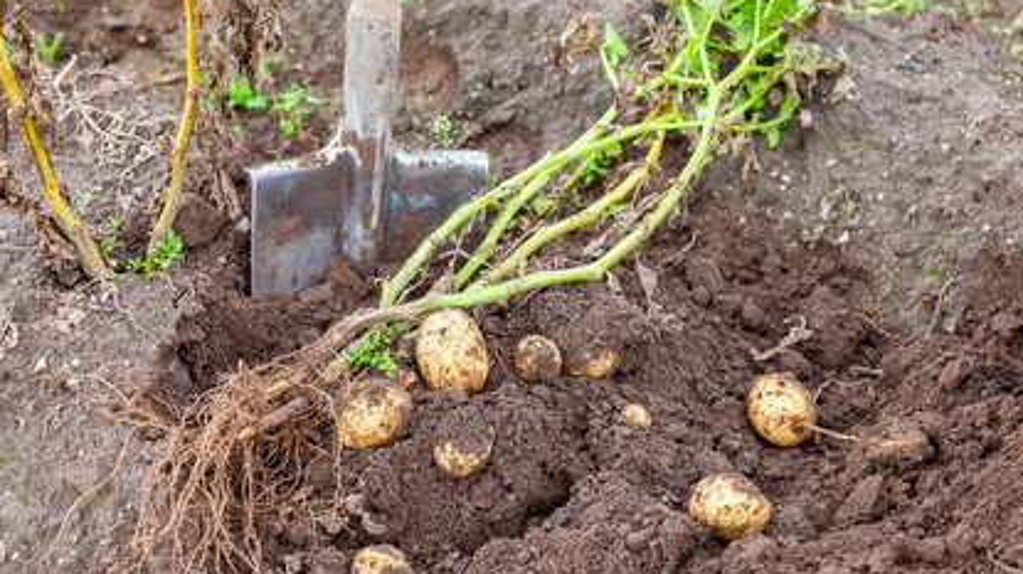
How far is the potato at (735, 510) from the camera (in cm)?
191.1
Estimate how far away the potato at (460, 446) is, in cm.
198.9
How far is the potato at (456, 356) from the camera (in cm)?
214.1
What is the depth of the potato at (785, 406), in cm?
221.9
